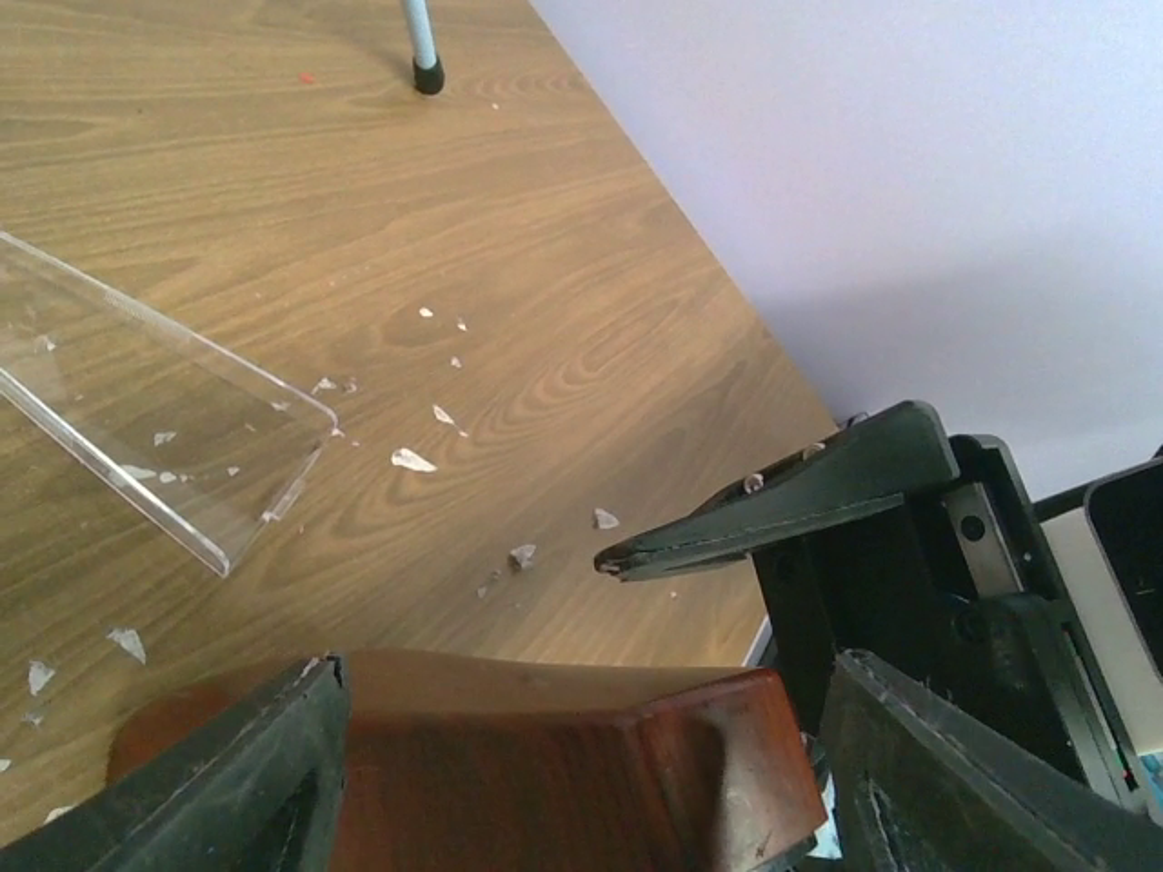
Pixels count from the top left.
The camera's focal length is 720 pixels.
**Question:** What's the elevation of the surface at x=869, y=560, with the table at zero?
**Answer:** ~18.7 cm

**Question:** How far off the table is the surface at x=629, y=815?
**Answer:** ~19.1 cm

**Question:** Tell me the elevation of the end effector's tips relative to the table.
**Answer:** ~19.2 cm

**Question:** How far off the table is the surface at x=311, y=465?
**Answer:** ~0.0 cm

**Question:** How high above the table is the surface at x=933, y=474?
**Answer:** ~21.5 cm

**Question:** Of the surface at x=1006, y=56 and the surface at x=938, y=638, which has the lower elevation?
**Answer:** the surface at x=938, y=638

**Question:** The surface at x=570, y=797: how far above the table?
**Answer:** ~18.2 cm

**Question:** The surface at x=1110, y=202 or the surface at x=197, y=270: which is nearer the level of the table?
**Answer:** the surface at x=197, y=270

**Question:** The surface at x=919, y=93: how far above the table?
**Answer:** ~19.6 cm

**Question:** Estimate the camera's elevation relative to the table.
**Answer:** ~26.7 cm

